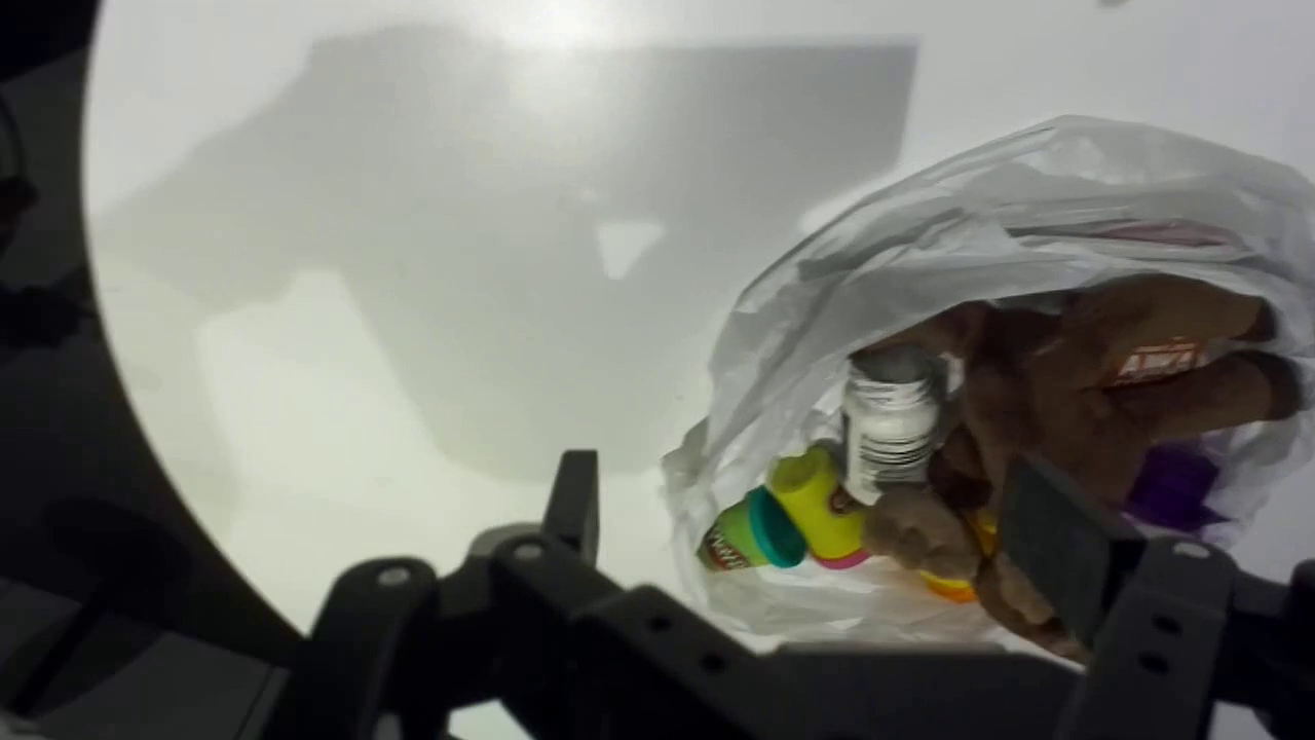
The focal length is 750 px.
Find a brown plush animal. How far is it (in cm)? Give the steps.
Position in the image: (1043, 361)
Edges: (916, 569), (1172, 276)
Span in the image = sqrt((1172 - 916)^2 + (569 - 276)^2) = 389 px
True span ≈ 17.5 cm
Distance = focal length * true span / span in the image = 750 * 17.5 / 389 = 33.7 cm
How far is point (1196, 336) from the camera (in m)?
0.32
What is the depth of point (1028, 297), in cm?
35.5
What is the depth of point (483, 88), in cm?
32.2
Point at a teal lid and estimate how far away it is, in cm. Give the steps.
Position in the image: (783, 546)
Edges: (749, 493), (796, 564)
Span in the image = sqrt((796 - 749)^2 + (564 - 493)^2) = 85 px
True span ≈ 4.8 cm
Distance = focal length * true span / span in the image = 750 * 4.8 / 85 = 42.4 cm
